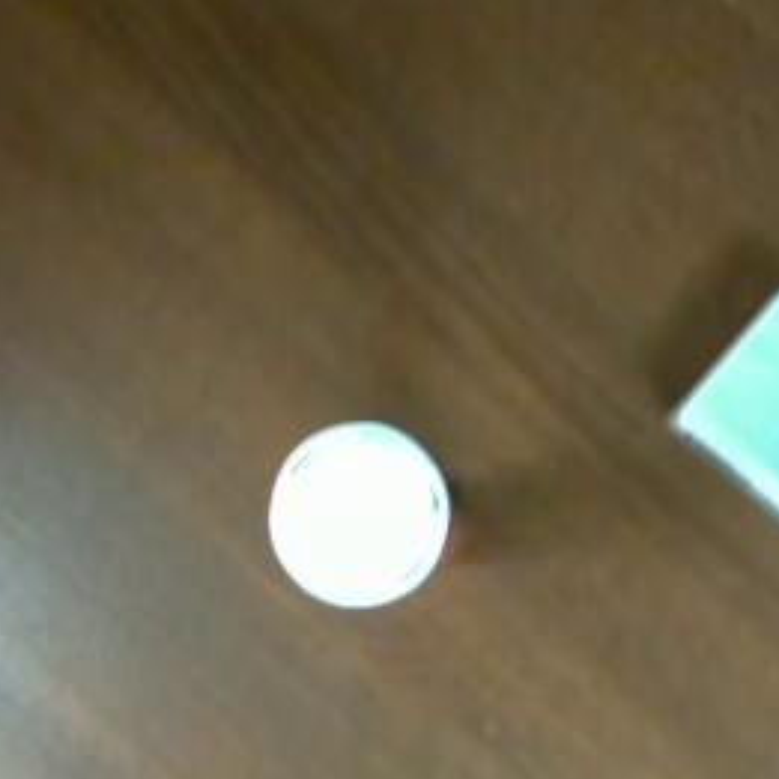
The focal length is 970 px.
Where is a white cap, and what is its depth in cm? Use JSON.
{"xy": [356, 508], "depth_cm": 18.7}
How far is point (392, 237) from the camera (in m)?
0.327
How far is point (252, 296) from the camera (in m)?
0.330
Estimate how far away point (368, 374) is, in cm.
32.6
